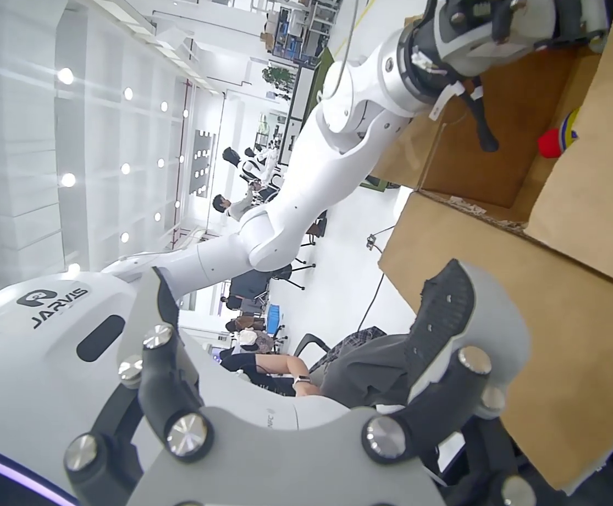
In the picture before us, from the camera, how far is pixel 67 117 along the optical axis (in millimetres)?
3802

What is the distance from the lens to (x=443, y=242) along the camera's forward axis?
0.920 feet

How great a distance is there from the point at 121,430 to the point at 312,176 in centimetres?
32.3

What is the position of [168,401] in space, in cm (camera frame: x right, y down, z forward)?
(-3.6, 3.8, 6.4)

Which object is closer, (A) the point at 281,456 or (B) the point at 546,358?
(A) the point at 281,456

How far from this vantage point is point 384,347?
84.8 cm

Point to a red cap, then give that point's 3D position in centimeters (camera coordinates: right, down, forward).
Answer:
(550,143), at (27.6, -12.3, 28.9)

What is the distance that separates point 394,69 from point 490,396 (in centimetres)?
25.9

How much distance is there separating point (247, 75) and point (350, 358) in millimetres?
6861

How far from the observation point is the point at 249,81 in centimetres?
591.0

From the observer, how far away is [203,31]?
519.6 cm

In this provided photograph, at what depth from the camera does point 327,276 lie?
3.048 meters

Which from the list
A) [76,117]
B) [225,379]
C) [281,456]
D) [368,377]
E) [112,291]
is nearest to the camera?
[281,456]

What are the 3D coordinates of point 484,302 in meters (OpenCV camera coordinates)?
(0.051, 0.015, 0.076)

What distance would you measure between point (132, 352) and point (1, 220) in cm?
523.3

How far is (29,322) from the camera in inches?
8.94

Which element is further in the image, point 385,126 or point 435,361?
point 385,126

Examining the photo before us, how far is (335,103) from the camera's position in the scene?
302 mm
